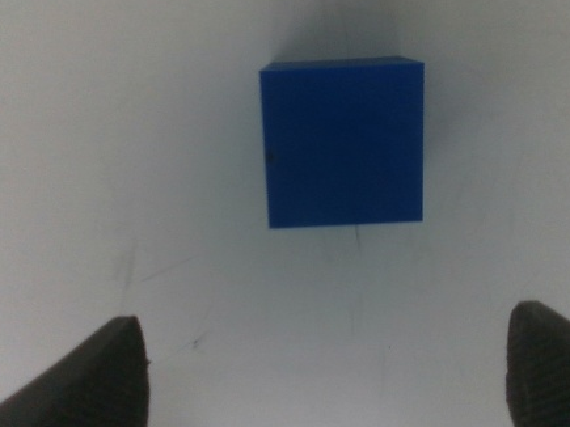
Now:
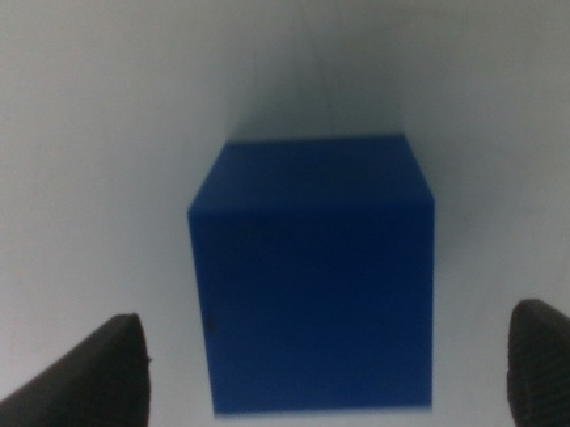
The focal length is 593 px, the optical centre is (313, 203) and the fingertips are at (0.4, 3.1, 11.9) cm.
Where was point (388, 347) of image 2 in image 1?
[391, 174]
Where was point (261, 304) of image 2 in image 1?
[305, 140]
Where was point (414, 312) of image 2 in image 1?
[409, 149]
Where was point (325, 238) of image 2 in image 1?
[349, 92]
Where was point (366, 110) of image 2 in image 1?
[372, 39]
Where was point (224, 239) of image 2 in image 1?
[282, 91]
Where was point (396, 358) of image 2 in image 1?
[397, 182]
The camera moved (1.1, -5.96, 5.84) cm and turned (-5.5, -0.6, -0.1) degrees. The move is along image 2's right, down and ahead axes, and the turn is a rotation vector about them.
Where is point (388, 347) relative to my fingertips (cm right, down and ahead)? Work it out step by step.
In image 1: (391, 174)
Lens distortion: small
With the camera's turn undone = (391, 174) rotated by (5.5, 0.6, 0.1) degrees = (398, 117)
Parallax in y = 117 - 347 = -230 px
Pixels from centre = 117 - 203 = -86 px
Depth = (focal length * move down - pixels from centre * move ahead) / parallax = (593 * (-5.96) - (-86) * 5.84) / (-230) = (-3534.28 - (-502.24)) / (-230) = -3032.04 / (-230) = 13.2 cm
Right of the camera = (x - centre x) * depth / focal length = (388 - 313) * 13.2 / 593 = 1.7 cm
Down from the camera = (y - centre y) * depth / focal length = (347 - 203) * 13.2 / 593 = 3.2 cm
Offset = (right, down, depth) - fingertips = (1.7, 3.2, 13.2) - (0.4, 3.1, 11.9) = (1.3, 0.1, 1.3) cm
Would the fingertips close on that exact spot? maybe
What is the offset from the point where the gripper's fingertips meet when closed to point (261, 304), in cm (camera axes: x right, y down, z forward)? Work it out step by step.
In image 1: (305, 140)
Lens distortion: small
With the camera's turn undone = (305, 140) rotated by (5.5, 0.6, 0.1) degrees = (311, 82)
Parallax in y = 82 - 304 = -222 px
Pixels from centre = 82 - 203 = -121 px
Depth = (focal length * move down - pixels from centre * move ahead) / parallax = (593 * (-5.96) - (-121) * 5.84) / (-222) = (-3534.28 - (-706.64)) / (-222) = -2827.64 / (-222) = 12.7 cm
Right of the camera = (x - centre x) * depth / focal length = (261 - 313) * 12.7 / 593 = -1.1 cm
Down from the camera = (y - centre y) * depth / focal length = (304 - 203) * 12.7 / 593 = 2.2 cm
Offset = (right, down, depth) - fingertips = (-1.1, 2.2, 12.7) - (0.4, 3.1, 11.9) = (-1.5, -0.9, 0.8) cm
Would the fingertips close on that exact spot? maybe
